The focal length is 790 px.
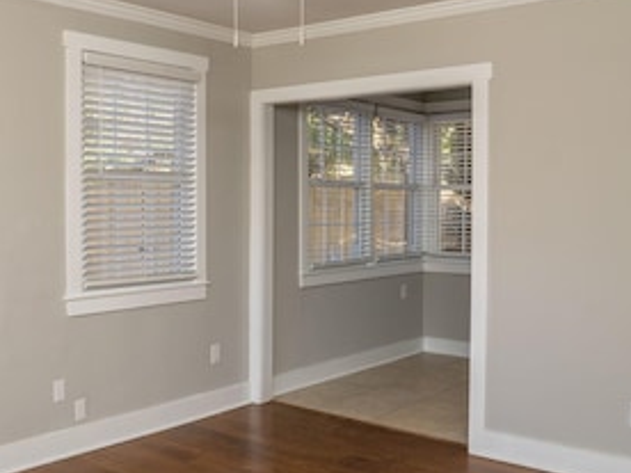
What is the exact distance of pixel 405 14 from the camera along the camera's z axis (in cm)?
490

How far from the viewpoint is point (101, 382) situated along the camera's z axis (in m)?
4.54

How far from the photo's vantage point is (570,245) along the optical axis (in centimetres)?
451

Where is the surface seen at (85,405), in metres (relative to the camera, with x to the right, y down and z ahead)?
(-1.35, 0.99, 4.43)

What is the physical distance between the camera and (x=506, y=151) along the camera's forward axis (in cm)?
468

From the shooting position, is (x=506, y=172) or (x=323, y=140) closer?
(x=506, y=172)

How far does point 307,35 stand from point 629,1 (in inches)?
75.0

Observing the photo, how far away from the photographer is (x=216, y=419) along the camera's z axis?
205 inches

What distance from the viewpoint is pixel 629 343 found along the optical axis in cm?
434

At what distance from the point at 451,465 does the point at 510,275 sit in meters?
1.11

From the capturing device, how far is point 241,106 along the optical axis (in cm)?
557

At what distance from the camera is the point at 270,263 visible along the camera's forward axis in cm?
574

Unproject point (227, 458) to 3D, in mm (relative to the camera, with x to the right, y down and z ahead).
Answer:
(-508, 1271, 4433)

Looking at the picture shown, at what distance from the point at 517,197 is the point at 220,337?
7.01 feet

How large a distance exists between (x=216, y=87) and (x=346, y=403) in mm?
2429

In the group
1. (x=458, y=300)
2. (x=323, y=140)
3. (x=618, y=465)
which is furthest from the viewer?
(x=458, y=300)

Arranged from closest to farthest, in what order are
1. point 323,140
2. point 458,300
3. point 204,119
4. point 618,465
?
point 618,465 < point 204,119 < point 323,140 < point 458,300

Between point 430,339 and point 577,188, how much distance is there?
361cm

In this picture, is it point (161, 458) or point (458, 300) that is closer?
point (161, 458)

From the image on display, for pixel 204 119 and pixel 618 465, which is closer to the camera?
pixel 618 465

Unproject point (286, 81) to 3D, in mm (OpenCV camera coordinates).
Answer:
(-217, -1059, 5487)

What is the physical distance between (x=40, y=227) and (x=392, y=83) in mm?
2295

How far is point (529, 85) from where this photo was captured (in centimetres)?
460
